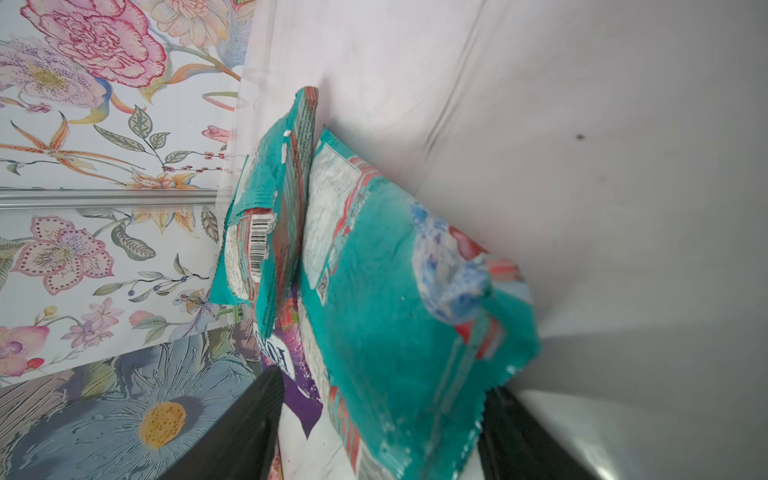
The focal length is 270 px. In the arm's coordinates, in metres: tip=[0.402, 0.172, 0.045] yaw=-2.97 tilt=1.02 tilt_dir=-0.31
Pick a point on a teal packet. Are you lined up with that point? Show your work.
Teal packet: pixel (260, 254)
Going straight down, the gripper lands at: (371, 380)
Gap right in the picture ≈ -0.078 m
Gap up in the picture ≈ 0.034 m
Picture right, in the arm's axes = (cos(yaw), sin(yaw)) = (cos(-2.97), sin(-2.97)) = (-0.985, -0.171)
Picture up, in the arm's axes = (-sin(yaw), cos(yaw)) = (0.171, -0.985)
Move = gap right * picture right + gap up * picture up = -0.078 * (-0.985, -0.171) + 0.034 * (0.171, -0.985) = (0.083, -0.020) m
Goal = tip + move = (0.402, 0.172) + (0.083, -0.020) = (0.485, 0.152) m
Distance to move = sqrt(0.083^2 + (-0.020)^2) = 0.085 m
Lined up (within 0.02 m)? 0.085 >= 0.02, so no
